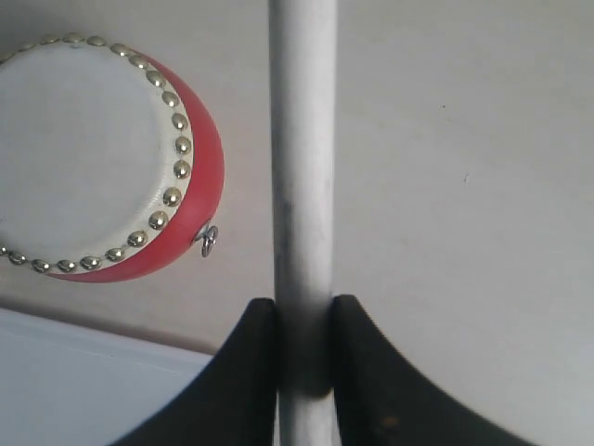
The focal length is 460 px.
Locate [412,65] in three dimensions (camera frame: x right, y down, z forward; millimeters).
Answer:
(85, -101, 334)

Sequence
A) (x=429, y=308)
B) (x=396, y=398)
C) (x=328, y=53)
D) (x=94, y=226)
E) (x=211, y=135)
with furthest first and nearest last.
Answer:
(x=429, y=308) → (x=211, y=135) → (x=94, y=226) → (x=328, y=53) → (x=396, y=398)

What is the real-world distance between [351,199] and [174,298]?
143mm

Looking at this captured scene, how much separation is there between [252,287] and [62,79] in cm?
17.5

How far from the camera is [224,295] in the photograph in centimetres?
32.3

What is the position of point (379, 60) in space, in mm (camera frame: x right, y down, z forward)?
(61, -105, 335)

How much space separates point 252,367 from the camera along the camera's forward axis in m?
0.084

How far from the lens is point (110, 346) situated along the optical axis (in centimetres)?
31.8

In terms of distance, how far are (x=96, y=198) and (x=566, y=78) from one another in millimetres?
323

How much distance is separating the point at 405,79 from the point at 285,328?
0.271m

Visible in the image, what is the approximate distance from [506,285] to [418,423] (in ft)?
0.946

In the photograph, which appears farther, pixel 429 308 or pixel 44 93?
pixel 429 308

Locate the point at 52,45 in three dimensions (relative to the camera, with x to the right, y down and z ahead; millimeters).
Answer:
(-121, -79, 230)

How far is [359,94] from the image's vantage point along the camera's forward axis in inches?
13.12

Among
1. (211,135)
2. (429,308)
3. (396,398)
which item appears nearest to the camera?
(396,398)

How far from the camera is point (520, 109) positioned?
331mm

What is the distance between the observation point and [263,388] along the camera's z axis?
0.278 feet

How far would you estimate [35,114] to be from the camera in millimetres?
226

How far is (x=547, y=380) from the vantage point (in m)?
0.316

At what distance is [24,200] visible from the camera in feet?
0.730

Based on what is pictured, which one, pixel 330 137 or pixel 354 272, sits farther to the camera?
pixel 354 272

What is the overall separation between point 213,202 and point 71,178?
0.255ft

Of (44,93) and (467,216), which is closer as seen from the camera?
(44,93)
